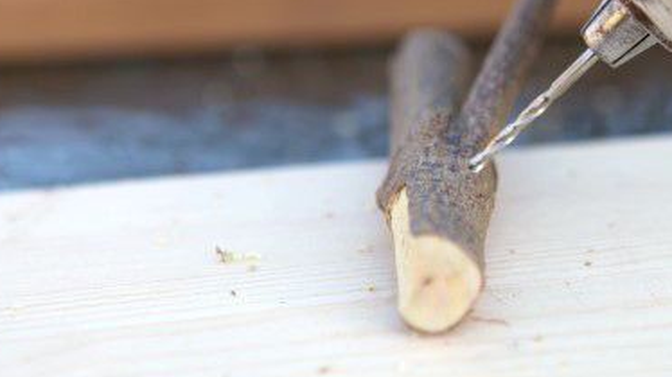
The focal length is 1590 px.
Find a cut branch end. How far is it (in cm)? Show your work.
Location: (432, 273)
Endpoints: (396, 196), (455, 325)
Apparent size = √((455 − 396)² + (325 − 196)²) = 142 px
Real size ≈ 2.7 cm
Distance from the camera = focal length × real size ÷ apparent size = 1590 × 2.7 ÷ 142 = 30.2 cm
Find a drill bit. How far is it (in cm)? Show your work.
Location: (534, 110)
Endpoints: (471, 169), (593, 52)
Apparent size = √((593 − 471)² + (169 − 52)²) = 169 px
Real size ≈ 3.4 cm
Distance from the camera = focal length × real size ÷ apparent size = 1590 × 3.4 ÷ 169 = 32.0 cm
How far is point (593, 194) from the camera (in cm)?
36.6
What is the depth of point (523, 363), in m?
0.298
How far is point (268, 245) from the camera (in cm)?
33.9
